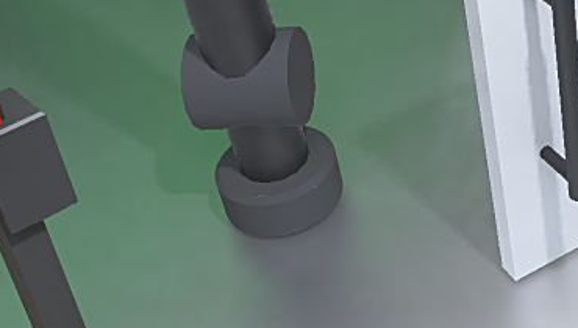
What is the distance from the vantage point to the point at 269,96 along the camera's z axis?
67.2 centimetres

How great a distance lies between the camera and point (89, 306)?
730 mm

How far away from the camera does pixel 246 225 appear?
0.738m

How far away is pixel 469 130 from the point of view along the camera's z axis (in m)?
0.778

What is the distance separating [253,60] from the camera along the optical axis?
2.193 ft

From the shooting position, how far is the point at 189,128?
2.782ft

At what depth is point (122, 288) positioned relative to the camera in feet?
2.415

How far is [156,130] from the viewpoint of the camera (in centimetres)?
85.5
